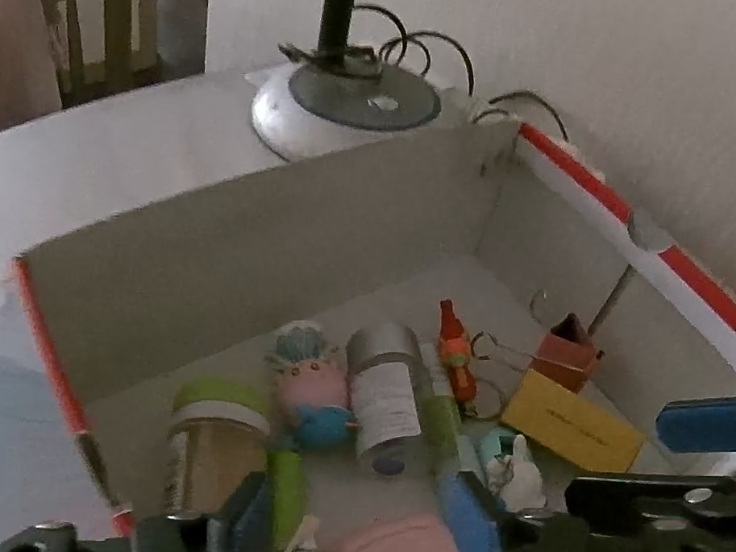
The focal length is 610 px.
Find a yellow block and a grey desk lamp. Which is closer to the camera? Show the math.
Yellow block: pixel (554, 417), depth ≈ 27.9 cm
Grey desk lamp: pixel (338, 85), depth ≈ 45.5 cm
Comparison: 27.9 < 45.5
Answer: yellow block
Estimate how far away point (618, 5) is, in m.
0.452
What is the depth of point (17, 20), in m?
0.663
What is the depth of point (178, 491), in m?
0.226
